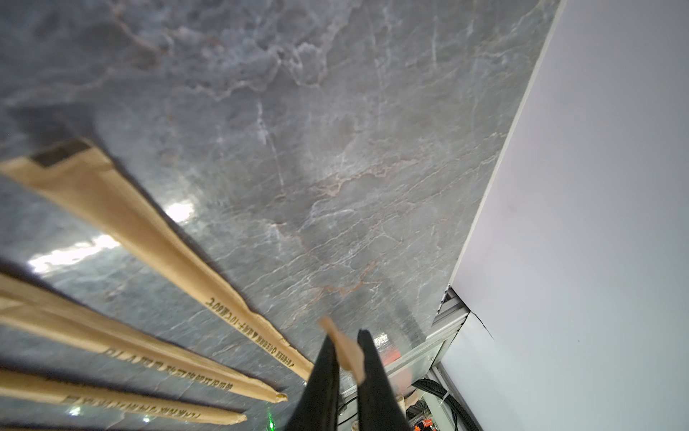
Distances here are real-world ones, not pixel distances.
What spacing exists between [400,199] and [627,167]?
0.493ft

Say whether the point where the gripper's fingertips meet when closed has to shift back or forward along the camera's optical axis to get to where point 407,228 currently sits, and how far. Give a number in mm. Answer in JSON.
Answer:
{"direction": "forward", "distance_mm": 46}

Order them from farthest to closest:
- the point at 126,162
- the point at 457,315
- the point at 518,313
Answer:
1. the point at 457,315
2. the point at 518,313
3. the point at 126,162

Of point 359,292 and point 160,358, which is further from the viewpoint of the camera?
point 359,292

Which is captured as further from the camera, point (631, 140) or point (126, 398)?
point (631, 140)

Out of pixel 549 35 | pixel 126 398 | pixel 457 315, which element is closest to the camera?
pixel 549 35

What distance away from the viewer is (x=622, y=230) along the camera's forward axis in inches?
6.47

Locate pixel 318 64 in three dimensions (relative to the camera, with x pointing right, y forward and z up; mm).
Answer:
(-8, 68, 38)

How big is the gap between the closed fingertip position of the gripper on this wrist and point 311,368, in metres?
0.143

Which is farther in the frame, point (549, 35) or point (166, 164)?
point (549, 35)

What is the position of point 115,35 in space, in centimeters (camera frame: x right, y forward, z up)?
(-4.6, 4.8, 3.3)

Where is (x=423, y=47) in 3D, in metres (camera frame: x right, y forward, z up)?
(0.025, 0.078, 0.049)

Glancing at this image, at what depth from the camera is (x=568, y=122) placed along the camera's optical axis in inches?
6.54

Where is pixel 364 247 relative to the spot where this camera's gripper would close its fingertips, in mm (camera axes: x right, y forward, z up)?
(10, 39, 31)

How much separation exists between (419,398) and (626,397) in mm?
556

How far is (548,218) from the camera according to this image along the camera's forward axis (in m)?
0.208

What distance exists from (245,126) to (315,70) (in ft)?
0.081

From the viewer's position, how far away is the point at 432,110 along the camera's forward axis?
0.095 m

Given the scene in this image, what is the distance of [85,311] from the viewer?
0.083m

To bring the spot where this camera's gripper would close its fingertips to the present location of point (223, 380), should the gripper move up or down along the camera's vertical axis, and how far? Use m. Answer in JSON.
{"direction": "down", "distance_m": 0.048}

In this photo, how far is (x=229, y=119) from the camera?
0.066 meters

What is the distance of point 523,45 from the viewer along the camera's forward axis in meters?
0.094

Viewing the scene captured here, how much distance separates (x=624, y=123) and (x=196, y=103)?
8.60 inches

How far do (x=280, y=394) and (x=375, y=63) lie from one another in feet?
0.812

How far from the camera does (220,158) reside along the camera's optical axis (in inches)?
2.82

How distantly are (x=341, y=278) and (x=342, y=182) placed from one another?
0.066 m

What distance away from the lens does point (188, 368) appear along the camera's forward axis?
126 millimetres
